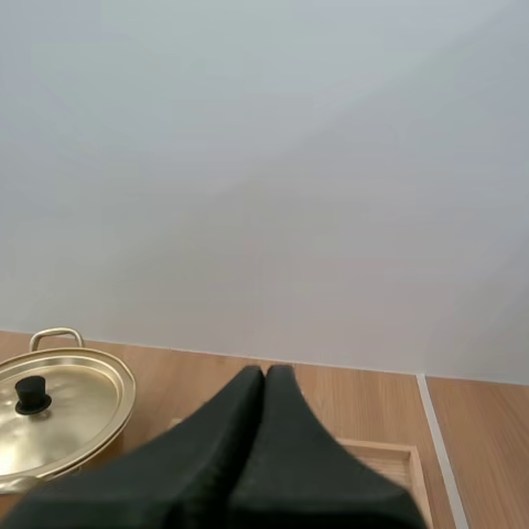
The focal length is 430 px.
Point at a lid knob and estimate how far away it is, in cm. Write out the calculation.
Pixel: (34, 401)
Edge pixels: (33, 376), (33, 413)
Apparent size = 413 − 376 = 37 px
Real size ≈ 3.2 cm
Depth = focal length × real size ÷ apparent size = 430 × 3.2 ÷ 37 = 37.2 cm
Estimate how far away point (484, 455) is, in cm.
46.6
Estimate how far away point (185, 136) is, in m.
0.47
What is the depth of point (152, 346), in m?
0.59
